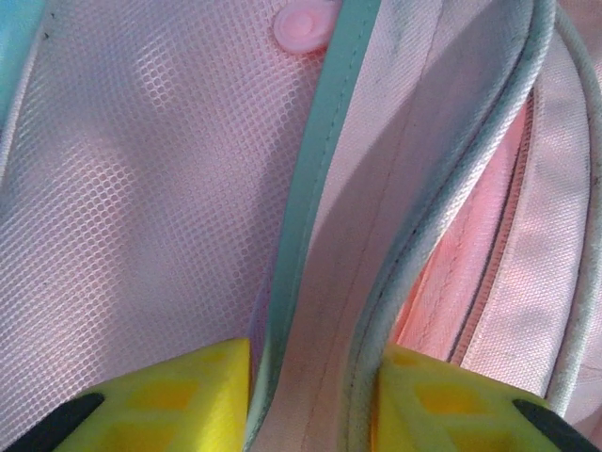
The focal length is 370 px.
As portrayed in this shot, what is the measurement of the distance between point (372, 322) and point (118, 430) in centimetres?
5.0

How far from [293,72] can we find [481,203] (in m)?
0.066

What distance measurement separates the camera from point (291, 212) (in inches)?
4.02

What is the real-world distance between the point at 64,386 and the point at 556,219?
0.154 meters

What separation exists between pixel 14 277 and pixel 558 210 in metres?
0.161

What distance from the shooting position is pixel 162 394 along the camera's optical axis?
6.6 centimetres

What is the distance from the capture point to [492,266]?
0.104m

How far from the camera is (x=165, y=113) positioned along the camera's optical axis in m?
0.108

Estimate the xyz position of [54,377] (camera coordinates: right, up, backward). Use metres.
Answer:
(-0.074, -0.045, -0.108)

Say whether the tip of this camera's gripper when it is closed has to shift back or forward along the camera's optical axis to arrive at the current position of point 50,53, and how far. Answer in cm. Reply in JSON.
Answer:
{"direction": "forward", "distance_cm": 2.3}

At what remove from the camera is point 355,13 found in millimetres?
100

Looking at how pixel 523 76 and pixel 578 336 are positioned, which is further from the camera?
pixel 578 336

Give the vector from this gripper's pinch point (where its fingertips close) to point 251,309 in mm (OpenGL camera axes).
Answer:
(-15, 10, -12)

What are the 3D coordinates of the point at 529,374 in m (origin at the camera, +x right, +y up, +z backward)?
(0.066, -0.043, -0.104)

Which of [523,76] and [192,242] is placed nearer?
[523,76]

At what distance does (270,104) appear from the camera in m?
0.104

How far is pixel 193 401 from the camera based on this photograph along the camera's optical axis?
0.063 m

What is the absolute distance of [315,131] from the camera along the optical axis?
10.1cm

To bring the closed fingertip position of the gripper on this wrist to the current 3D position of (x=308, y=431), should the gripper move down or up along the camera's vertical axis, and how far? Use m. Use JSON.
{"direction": "down", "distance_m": 0.023}

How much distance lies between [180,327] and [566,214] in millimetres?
118

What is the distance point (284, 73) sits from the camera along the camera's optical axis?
0.103m

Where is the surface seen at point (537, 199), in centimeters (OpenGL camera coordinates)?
(6.9, 0.8, -10.5)

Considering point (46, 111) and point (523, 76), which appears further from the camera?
point (46, 111)

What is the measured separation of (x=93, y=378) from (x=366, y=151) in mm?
106

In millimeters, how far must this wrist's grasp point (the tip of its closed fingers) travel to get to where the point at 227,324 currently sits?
26
